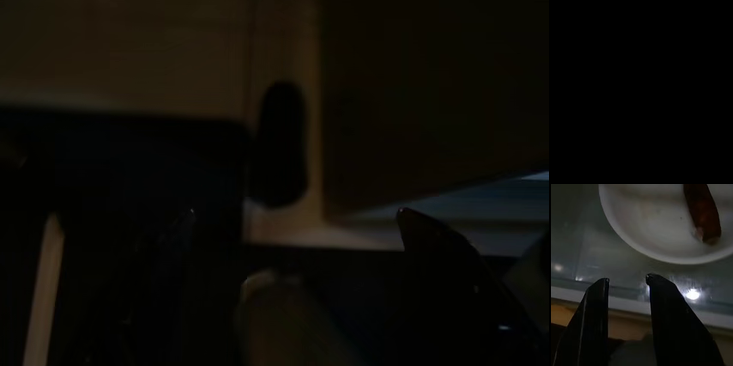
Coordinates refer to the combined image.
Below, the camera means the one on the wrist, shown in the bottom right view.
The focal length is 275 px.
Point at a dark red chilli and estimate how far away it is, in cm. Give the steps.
Pixel: (696, 195)
Endpoints: (683, 192), (706, 184)
Span in pixels = √((706 − 683)² + (192 − 184)²) = 24 px
Actual span ≈ 2.2 cm
Distance = focal length × actual span / span in pixels = 275 × 2.2 / 24 = 25.2 cm
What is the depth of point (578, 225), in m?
0.305
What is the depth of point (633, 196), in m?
0.283
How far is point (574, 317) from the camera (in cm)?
8.1
